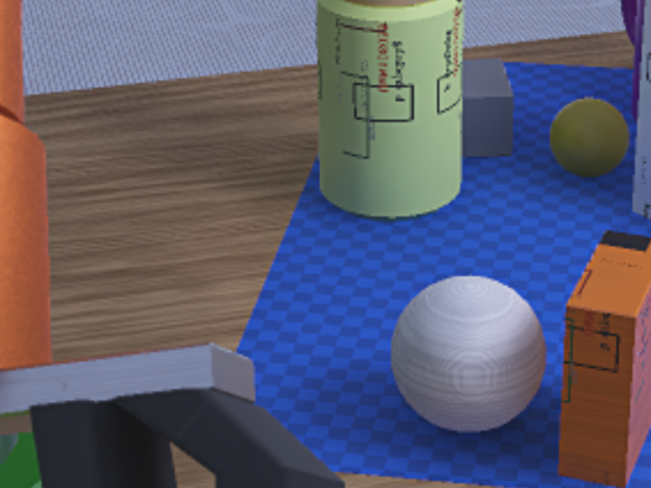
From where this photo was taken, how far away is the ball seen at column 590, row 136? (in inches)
40.3
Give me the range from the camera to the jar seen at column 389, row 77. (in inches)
38.0
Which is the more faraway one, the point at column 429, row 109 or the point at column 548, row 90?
point at column 548, row 90
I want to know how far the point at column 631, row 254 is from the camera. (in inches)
31.7
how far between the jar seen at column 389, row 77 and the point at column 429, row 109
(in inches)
1.1
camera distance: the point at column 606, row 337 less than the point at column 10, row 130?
No.
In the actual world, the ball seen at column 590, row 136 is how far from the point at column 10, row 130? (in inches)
31.4
